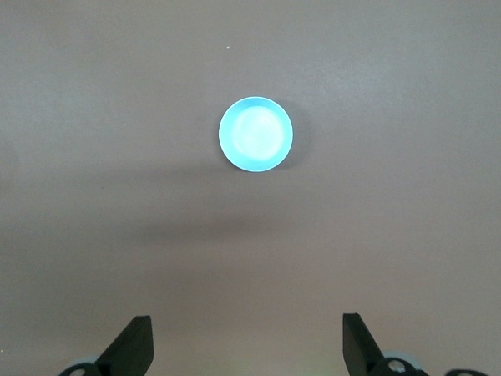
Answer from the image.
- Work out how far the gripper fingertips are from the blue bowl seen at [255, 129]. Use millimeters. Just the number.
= 438
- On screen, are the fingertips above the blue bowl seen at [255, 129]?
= no
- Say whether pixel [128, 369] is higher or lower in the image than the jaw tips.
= lower
